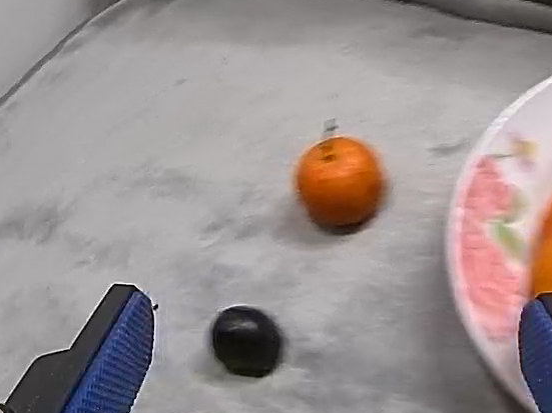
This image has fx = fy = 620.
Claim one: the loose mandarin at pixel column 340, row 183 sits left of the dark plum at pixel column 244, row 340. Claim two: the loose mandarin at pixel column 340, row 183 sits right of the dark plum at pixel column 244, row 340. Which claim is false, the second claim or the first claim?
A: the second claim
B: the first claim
B: the first claim
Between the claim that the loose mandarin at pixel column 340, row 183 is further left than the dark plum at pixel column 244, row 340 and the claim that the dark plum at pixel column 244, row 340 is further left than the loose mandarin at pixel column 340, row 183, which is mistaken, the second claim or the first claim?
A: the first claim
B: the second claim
A: the first claim
